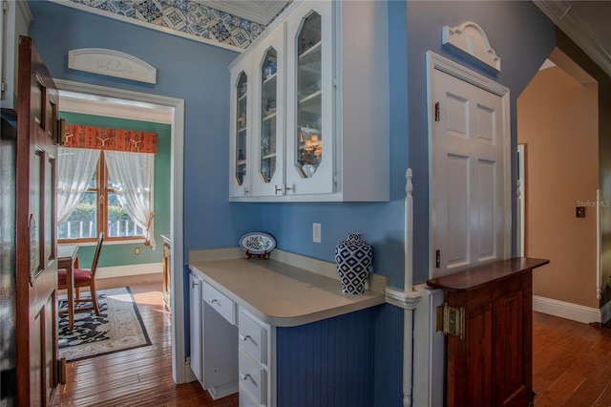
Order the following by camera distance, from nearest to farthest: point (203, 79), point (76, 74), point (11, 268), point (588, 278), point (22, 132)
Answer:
point (22, 132) → point (11, 268) → point (76, 74) → point (203, 79) → point (588, 278)

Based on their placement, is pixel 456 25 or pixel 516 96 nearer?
pixel 456 25

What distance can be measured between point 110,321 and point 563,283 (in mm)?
4935

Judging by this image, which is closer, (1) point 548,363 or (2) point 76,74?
(2) point 76,74

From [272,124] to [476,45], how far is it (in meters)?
1.24

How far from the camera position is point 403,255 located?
1.49 meters

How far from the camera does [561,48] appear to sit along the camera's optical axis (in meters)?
2.63

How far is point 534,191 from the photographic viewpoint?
12.3 ft

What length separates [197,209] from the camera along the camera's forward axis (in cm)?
244

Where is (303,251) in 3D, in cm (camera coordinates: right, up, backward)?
(-2, -33, -224)

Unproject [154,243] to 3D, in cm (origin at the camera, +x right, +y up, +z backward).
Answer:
(-259, -68, -556)

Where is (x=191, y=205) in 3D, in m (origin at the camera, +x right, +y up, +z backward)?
(-0.85, -0.02, -2.42)

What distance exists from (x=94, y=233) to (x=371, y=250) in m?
5.07

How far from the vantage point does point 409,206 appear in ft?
4.79

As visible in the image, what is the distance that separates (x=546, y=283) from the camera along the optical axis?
3.68 meters

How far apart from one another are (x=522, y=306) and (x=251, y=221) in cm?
195

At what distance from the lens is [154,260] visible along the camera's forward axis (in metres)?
5.59

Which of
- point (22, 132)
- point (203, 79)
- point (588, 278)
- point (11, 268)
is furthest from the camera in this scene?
point (588, 278)

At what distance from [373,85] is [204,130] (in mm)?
1418

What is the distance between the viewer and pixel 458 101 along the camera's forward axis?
173cm

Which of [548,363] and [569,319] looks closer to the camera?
[548,363]

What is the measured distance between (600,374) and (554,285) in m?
1.42

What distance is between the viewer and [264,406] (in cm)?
138
